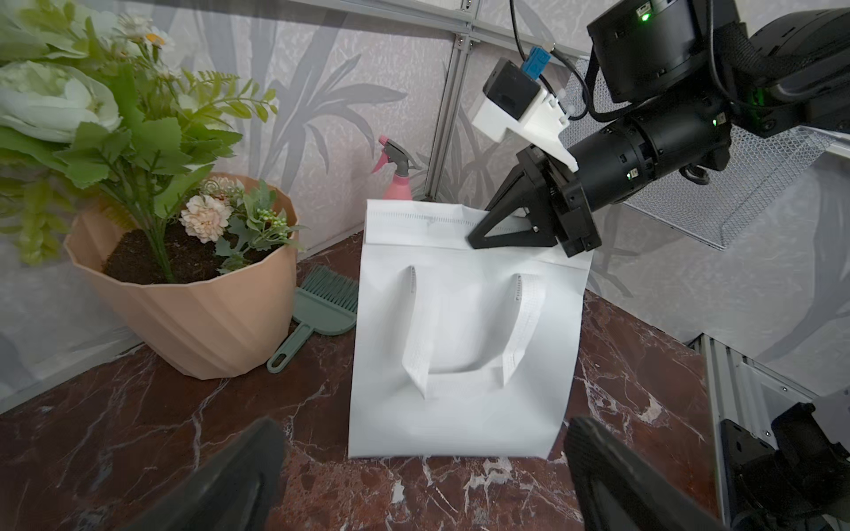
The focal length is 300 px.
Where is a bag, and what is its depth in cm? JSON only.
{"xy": [470, 317], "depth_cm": 29.8}
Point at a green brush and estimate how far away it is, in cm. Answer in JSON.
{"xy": [326, 295], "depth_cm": 50.4}
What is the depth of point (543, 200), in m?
0.25
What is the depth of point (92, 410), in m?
0.33
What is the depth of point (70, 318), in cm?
35.6
